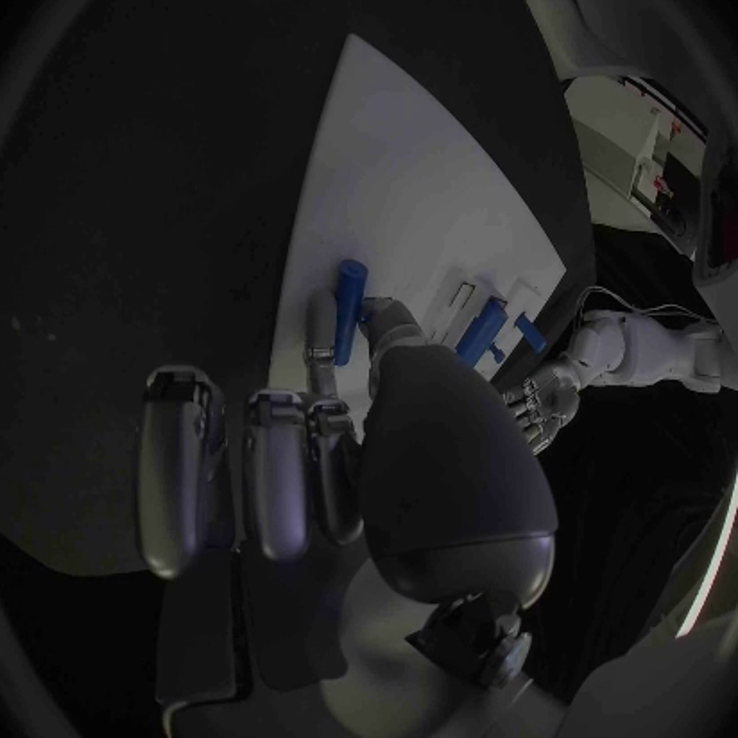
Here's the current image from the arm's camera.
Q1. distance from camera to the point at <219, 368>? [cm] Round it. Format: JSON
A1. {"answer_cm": 12}

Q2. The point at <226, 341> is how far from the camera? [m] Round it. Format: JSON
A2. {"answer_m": 0.11}

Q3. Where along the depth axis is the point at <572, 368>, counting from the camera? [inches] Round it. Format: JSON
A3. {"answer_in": 14}

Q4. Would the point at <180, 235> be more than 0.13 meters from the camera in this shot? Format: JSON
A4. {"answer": false}

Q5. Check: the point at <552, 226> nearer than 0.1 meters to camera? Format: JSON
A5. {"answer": false}

